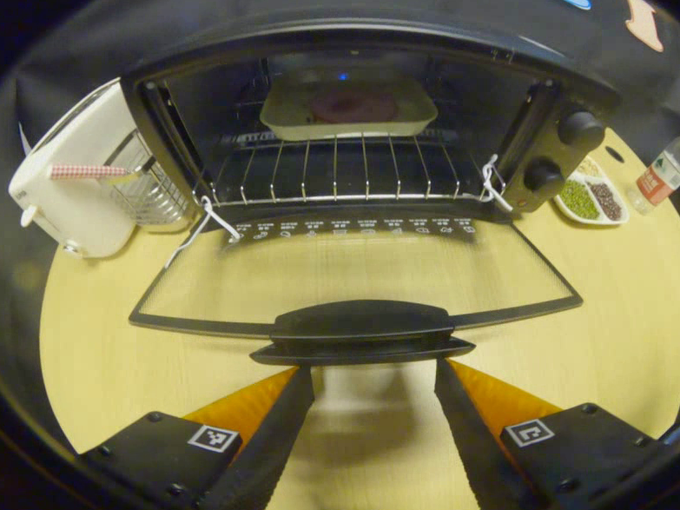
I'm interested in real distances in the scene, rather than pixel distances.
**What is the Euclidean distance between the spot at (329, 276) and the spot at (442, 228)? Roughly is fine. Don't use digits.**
Twelve centimetres

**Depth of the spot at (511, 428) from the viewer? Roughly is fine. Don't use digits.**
Six centimetres

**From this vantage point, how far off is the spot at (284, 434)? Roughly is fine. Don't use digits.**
Nine centimetres

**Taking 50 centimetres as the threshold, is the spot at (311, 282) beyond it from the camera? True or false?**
False

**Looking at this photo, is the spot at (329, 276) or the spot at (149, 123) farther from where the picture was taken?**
The spot at (329, 276)

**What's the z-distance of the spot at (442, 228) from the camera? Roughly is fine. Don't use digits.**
Twenty-five centimetres

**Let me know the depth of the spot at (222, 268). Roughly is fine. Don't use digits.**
Twenty-five centimetres

